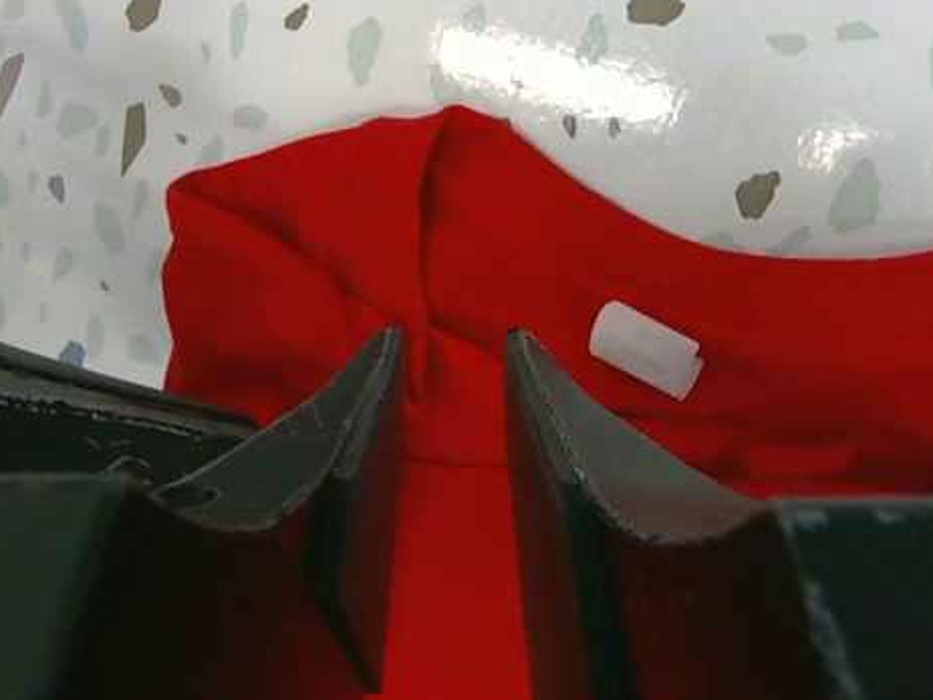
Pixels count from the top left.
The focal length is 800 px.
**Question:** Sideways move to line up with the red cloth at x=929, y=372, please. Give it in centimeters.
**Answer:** 10.0 cm right, approximately.

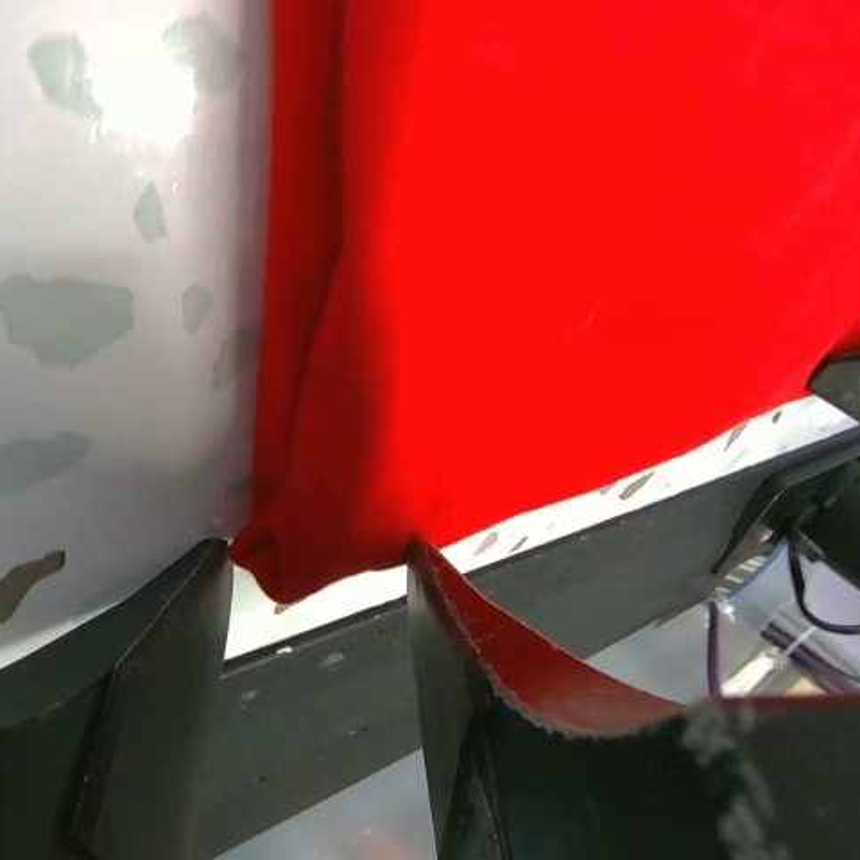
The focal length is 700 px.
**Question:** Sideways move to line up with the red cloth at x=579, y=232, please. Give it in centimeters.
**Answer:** 5.1 cm right, approximately.

